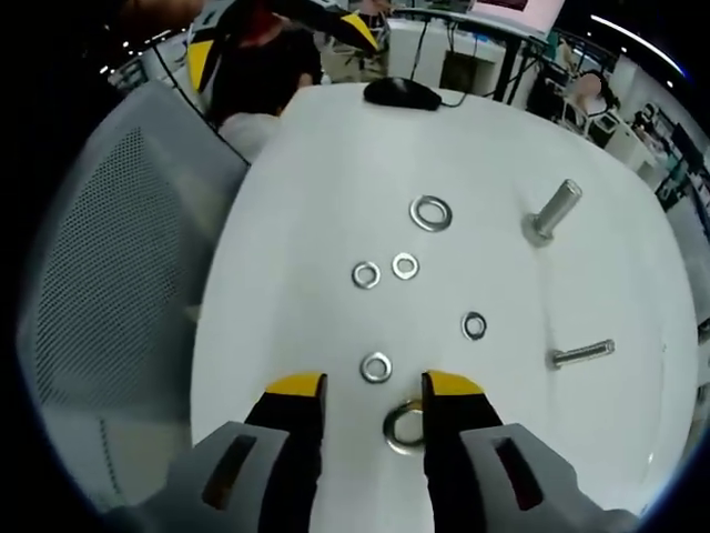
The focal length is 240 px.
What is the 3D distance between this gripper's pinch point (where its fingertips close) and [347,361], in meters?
0.02

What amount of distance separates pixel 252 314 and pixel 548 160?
0.39m

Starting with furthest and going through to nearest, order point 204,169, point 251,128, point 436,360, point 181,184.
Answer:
point 251,128 → point 204,169 → point 181,184 → point 436,360

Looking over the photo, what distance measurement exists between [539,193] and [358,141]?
0.20m

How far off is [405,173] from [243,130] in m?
0.61

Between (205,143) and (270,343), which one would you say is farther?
(205,143)

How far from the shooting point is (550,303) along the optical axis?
142mm

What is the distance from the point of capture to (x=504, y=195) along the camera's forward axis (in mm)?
188

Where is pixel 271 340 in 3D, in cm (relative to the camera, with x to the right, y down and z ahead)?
(-5.8, 4.4, 13.7)

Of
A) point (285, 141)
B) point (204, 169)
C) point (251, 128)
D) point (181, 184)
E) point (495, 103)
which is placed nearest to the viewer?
point (181, 184)

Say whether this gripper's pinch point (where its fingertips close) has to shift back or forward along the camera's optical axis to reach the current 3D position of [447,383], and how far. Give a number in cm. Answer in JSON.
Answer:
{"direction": "back", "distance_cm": 3.9}

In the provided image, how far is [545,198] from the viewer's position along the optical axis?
0.625ft

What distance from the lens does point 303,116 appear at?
0.25 m

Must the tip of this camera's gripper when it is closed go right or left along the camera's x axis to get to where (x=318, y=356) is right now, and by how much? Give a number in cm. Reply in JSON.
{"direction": "left", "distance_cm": 3.0}

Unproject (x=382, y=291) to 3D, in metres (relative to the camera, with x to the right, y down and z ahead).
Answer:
(0.012, 0.013, 0.150)

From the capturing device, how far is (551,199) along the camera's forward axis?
0.14 metres

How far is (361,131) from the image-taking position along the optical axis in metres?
0.23

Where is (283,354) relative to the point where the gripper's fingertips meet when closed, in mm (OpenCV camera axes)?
(-53, -10, 8)

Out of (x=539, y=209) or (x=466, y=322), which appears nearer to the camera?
(x=466, y=322)

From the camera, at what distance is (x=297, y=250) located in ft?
0.54

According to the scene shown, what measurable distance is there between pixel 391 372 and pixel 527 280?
0.12 m

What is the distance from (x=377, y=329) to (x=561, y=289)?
160mm

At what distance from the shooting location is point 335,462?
104mm

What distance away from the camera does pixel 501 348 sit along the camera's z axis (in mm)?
131

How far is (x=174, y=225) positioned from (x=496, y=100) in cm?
84.2

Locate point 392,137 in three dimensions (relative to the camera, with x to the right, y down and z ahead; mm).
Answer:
(31, -144, 224)
